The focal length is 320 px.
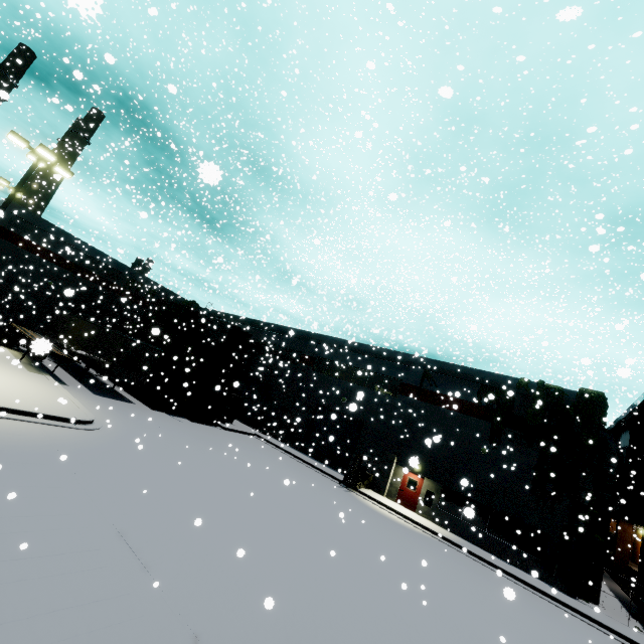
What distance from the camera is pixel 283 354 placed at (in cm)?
3447

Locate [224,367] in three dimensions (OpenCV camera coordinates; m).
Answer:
(-8.08, 3.81, 26.78)

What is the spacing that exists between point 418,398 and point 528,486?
28.0 ft

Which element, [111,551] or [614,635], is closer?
[111,551]

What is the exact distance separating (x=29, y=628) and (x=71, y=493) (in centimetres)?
442

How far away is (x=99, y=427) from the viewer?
14102 mm

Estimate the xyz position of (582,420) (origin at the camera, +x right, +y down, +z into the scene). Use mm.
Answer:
(15702, 5922, 19438)

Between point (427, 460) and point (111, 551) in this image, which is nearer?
point (111, 551)

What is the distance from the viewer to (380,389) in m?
27.2

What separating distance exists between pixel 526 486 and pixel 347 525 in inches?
420

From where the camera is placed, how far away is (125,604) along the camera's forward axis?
221 inches

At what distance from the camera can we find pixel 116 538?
7.24 meters

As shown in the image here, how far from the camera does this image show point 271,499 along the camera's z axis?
45.9 ft

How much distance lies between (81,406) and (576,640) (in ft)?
74.4

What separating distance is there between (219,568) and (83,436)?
27.9 feet

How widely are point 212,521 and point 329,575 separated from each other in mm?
3828

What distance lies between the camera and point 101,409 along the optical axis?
1741 cm

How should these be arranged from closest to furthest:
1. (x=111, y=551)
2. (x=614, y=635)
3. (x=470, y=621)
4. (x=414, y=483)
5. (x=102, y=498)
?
(x=111, y=551), (x=102, y=498), (x=470, y=621), (x=614, y=635), (x=414, y=483)

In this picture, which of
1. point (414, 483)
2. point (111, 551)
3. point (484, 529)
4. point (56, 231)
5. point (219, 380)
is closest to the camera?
point (111, 551)

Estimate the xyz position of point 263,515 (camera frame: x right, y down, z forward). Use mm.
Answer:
(-2172, 7148, 11883)

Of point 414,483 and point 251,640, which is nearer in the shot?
point 251,640

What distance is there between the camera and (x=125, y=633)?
506cm

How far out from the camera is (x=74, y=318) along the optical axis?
2719 cm
